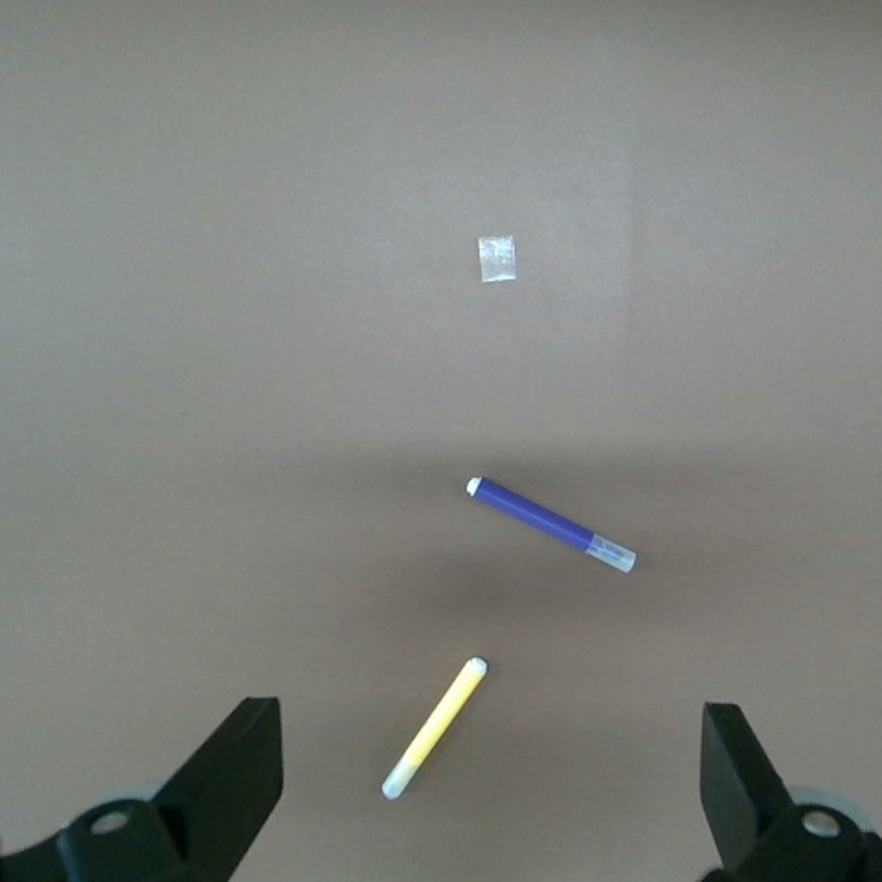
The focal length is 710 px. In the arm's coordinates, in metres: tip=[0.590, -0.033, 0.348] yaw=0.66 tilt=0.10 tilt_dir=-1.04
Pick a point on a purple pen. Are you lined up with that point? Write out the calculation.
Purple pen: at (482, 487)
Spot straight below the gripper: (530, 444)
Error right in the picture ≈ -0.035 m
Error up in the picture ≈ -0.029 m
Picture right, in the arm's axes = (cos(yaw), sin(yaw)) = (cos(0.66), sin(0.66)) = (0.790, 0.613)
Picture up, in the arm's axes = (-sin(yaw), cos(yaw)) = (-0.613, 0.790)
Move = error right * picture right + error up * picture up = -0.035 * (0.790, 0.613) + (-0.029) * (-0.613, 0.790) = (-0.010, -0.044) m
Target = tip + move = (0.590, -0.033) + (-0.010, -0.044) = (0.580, -0.077) m
Length of the move = sqrt((-0.010)^2 + (-0.044)^2) = 0.045 m
Lined up (within 0.02 m)? 0.045 >= 0.02, so no
